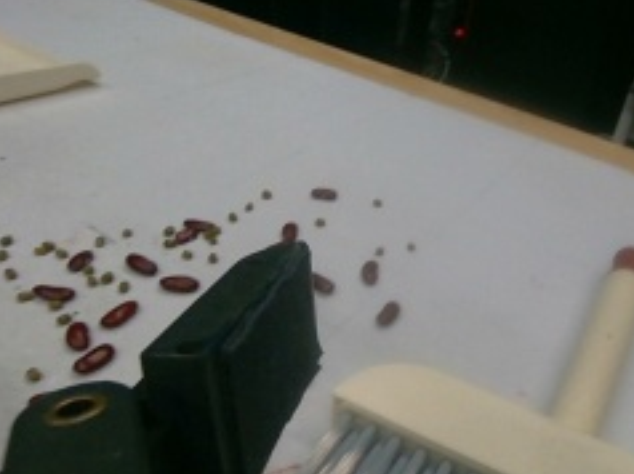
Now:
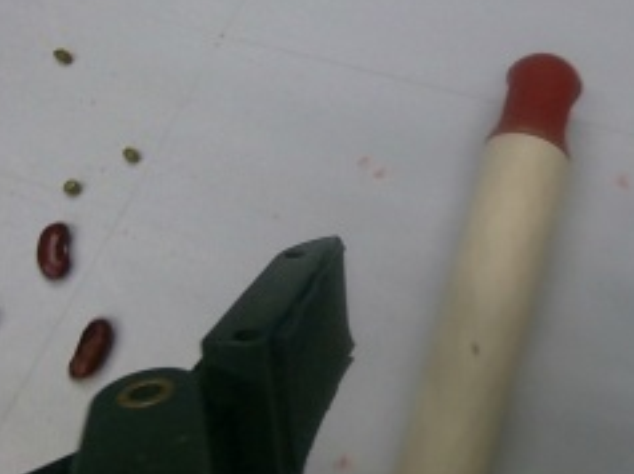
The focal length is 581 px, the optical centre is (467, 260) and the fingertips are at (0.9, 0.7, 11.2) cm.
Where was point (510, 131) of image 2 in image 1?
[621, 268]
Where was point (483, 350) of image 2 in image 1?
[613, 337]
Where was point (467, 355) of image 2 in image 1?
[604, 338]
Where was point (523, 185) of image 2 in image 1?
[628, 287]
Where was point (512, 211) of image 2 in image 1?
[622, 298]
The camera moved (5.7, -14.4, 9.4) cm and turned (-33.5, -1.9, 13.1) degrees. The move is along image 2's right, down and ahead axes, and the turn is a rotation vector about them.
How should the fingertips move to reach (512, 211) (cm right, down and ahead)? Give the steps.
In image 1: (622, 298)
Lens distortion: small
With the camera's turn undone = (622, 298) rotated by (33.5, 1.9, -13.1) degrees = (633, -120)
Disparity in y = -120 - 211 = -331 px
Pixels from centre = -120 - 260 = -380 px
Depth = (focal length * move down - pixels from centre * move ahead) / disparity = (581 * (-14.4) - (-380) * 9.4) / (-331) = (-8366.4 - (-3572)) / (-331) = -4794.4 / (-331) = 14.5 cm
Right of the camera = (x - centre x) * depth / focal length = (512 - 467) * 14.5 / 581 = 1.1 cm
Down from the camera = (y - centre y) * depth / focal length = (211 - 260) * 14.5 / 581 = -1.2 cm
From the fingertips = (right, down, depth) - fingertips = (1.1, -1.2, 14.5) - (0.9, 0.7, 11.2) = (0.2, -1.9, 3.3) cm
Between the fingers? no
